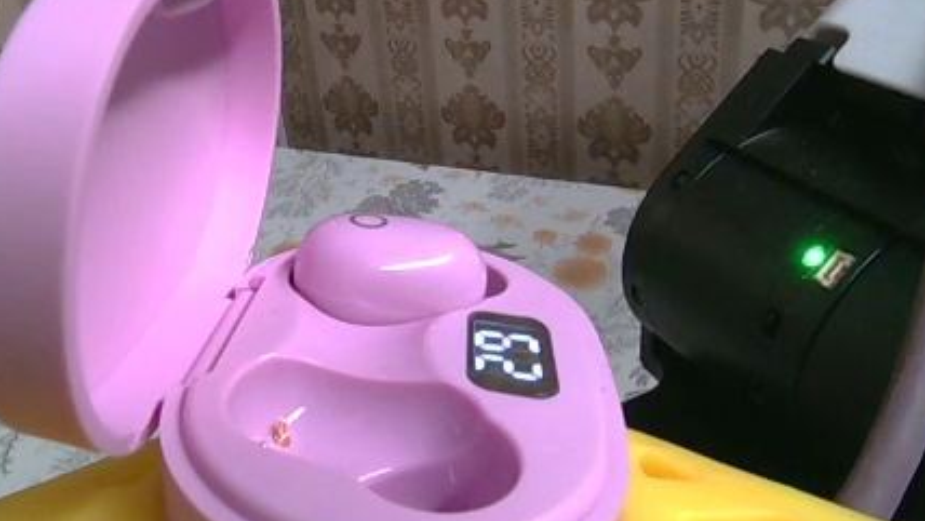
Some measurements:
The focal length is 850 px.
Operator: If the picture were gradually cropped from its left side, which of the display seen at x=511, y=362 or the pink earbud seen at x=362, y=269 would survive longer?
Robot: The display.
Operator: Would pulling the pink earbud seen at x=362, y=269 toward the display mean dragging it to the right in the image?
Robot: Yes.
